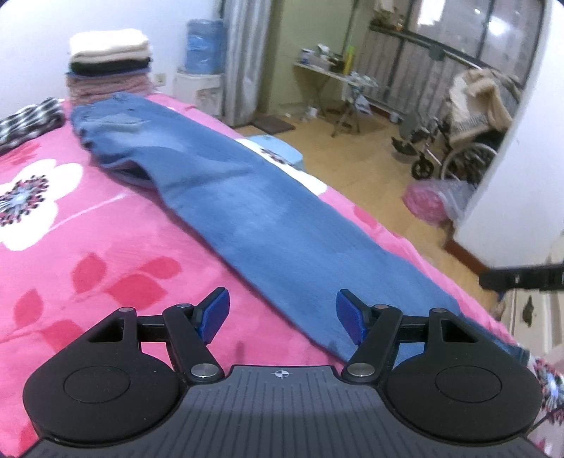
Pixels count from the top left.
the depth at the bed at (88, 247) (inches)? The depth is 9.2 in.
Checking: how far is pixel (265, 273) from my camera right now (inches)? I'd say 9.2 in.
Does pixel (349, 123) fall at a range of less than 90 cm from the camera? no
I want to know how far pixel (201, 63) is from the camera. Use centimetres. I'd say 135.8 cm.
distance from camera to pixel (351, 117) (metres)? Close to 2.164 m.
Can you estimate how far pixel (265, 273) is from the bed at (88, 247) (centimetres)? It's about 20.0 cm.
